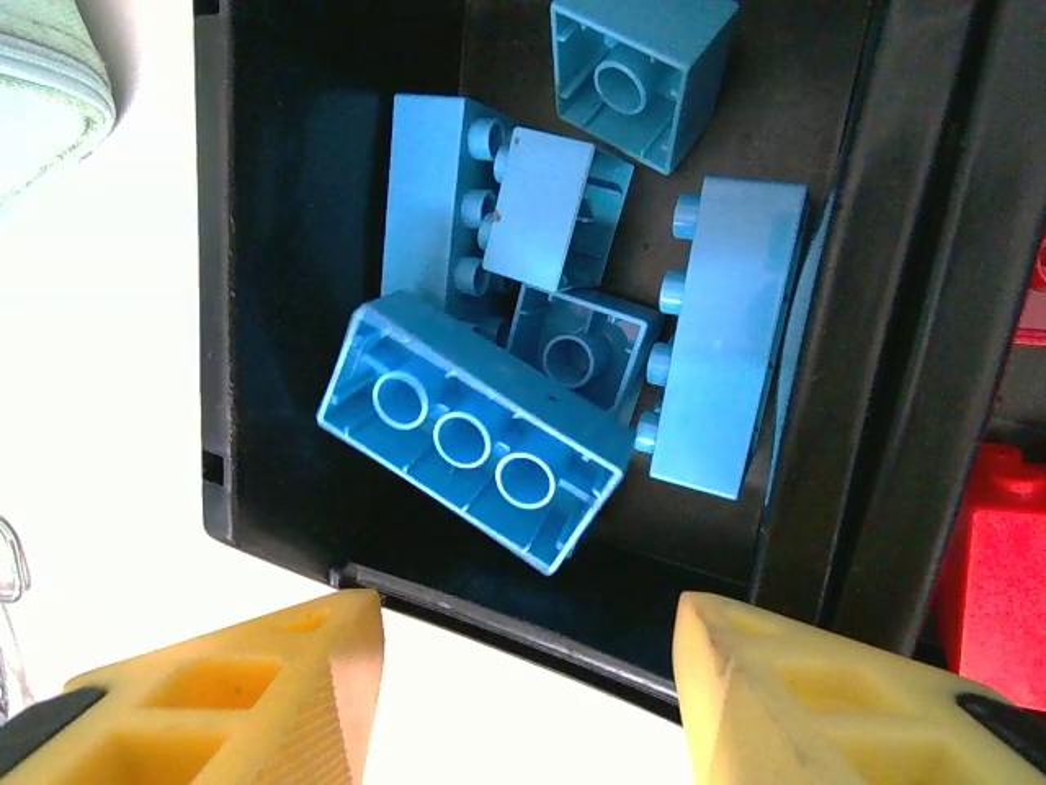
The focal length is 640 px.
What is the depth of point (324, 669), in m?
0.069
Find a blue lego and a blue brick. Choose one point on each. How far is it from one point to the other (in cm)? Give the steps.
Blue lego: at (641, 66), depth ~ 12.8 cm
Blue brick: at (728, 301), depth ~ 12.3 cm
Difference across the image ~ 5.0 cm
Depth difference = 12.8 - 12.3 = 0.5 cm
Distance = sqrt(difference across the image**2 + depth difference**2) = sqrt(5.0**2 + 0.5**2) = 5.0 cm
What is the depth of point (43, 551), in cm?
32.3
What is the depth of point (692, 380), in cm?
12.9
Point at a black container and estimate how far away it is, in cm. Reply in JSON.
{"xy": [819, 72], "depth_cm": 13.9}
